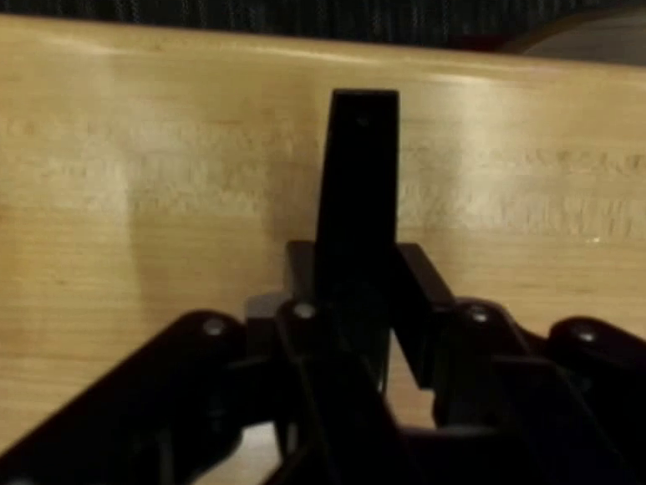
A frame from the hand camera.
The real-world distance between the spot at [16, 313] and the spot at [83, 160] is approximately 5.3 cm.
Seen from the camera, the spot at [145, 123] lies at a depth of 17.2 cm.
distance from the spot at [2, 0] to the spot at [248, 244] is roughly 107.6 cm
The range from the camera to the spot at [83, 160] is 17.2 cm.
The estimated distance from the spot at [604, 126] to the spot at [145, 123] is 13.8 cm.
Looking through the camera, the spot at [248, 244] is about 18.8 cm away.
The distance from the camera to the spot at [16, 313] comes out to 18.1 cm.
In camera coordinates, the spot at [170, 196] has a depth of 17.9 cm.
